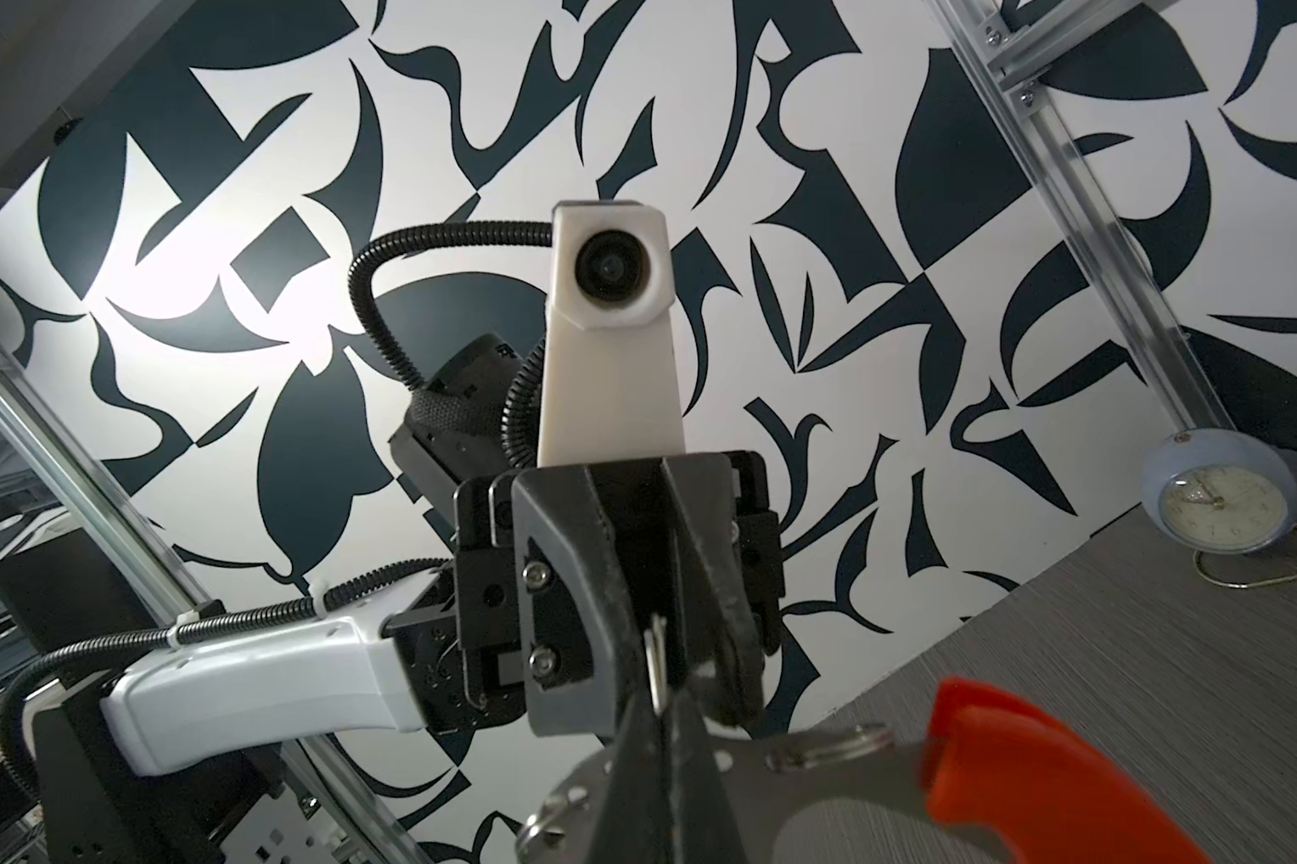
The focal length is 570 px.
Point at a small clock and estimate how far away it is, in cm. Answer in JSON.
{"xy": [1218, 482], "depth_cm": 42.1}
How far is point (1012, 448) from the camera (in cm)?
61.9
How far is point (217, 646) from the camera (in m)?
0.317
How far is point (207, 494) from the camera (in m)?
0.654
